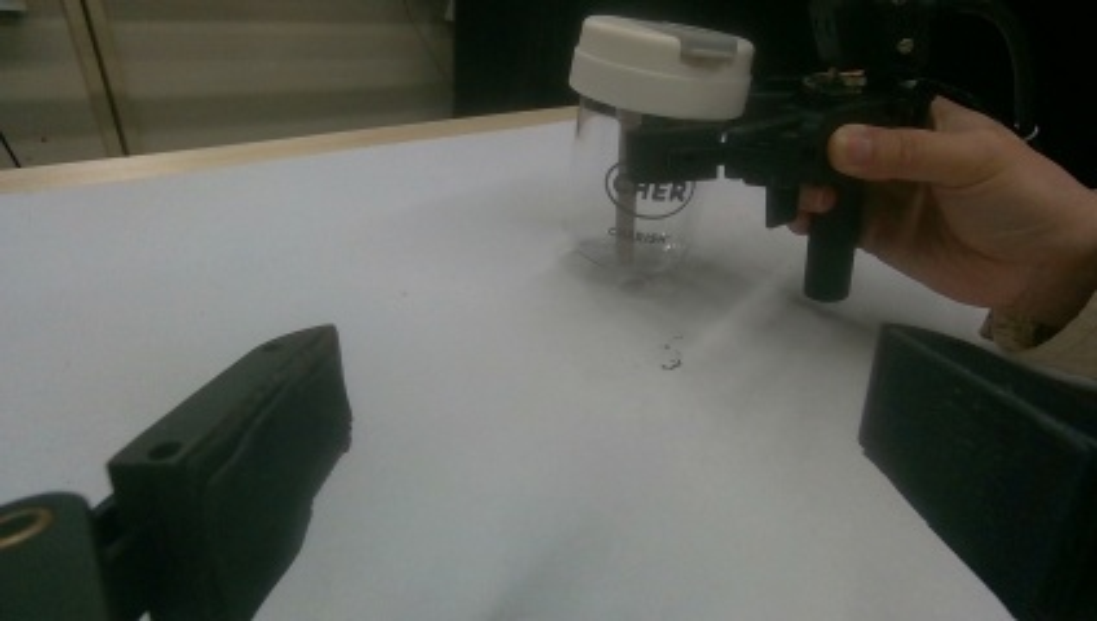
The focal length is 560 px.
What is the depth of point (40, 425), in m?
0.18
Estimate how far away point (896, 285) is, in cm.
35.8
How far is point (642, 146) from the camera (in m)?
0.24
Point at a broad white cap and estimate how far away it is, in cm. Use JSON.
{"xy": [663, 71], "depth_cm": 23.1}
